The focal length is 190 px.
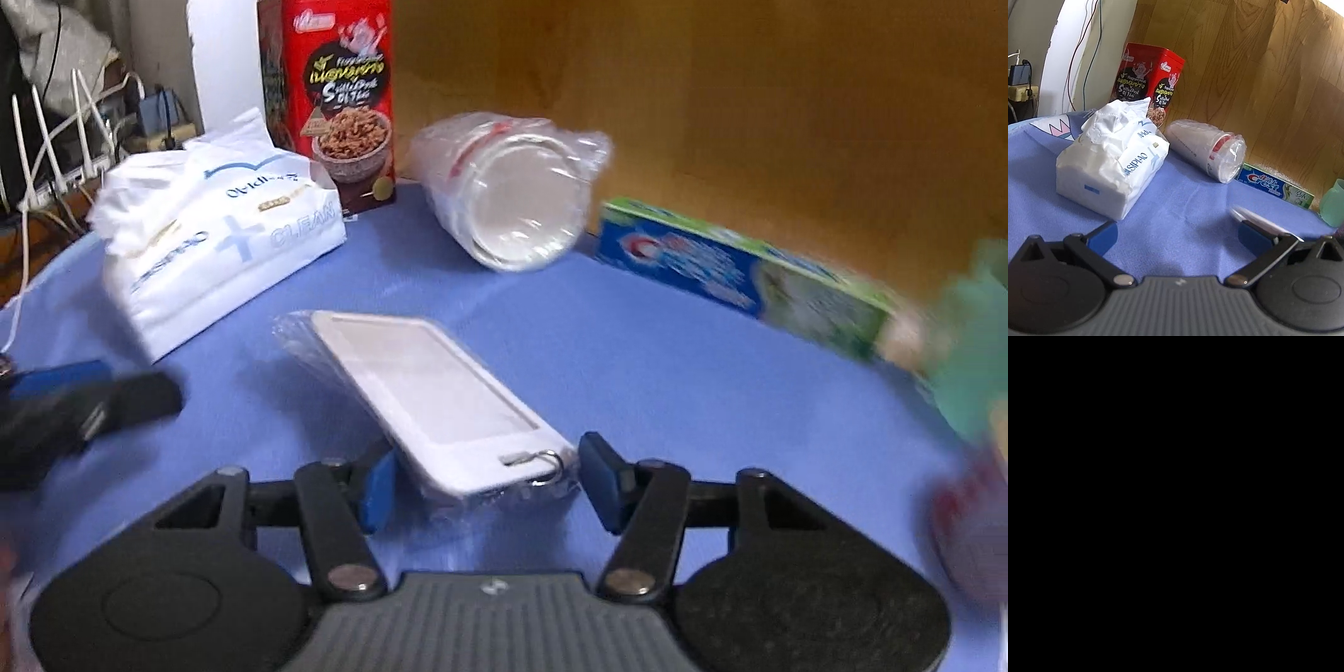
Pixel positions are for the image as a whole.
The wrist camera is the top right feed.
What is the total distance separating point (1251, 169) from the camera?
373 mm

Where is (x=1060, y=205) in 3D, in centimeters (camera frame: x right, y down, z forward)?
(-11.5, 3.6, 16.4)

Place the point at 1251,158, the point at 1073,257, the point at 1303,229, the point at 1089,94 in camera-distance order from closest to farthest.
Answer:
the point at 1073,257, the point at 1303,229, the point at 1251,158, the point at 1089,94

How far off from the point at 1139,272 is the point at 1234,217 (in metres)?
0.153

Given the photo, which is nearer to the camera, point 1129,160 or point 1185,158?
point 1129,160

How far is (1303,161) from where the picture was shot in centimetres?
41.2

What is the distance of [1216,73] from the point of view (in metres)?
0.407

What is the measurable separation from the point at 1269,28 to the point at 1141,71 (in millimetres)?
329

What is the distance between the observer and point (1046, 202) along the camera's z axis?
16.0 centimetres

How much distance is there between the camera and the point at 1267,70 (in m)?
0.367

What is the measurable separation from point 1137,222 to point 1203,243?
0.228 feet

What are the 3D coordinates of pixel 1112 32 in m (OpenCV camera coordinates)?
(-0.182, -0.386, 0.426)

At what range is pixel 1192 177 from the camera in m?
0.311

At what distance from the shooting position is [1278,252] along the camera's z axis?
0.234 ft

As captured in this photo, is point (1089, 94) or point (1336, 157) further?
point (1089, 94)

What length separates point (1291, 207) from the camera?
34.5 cm
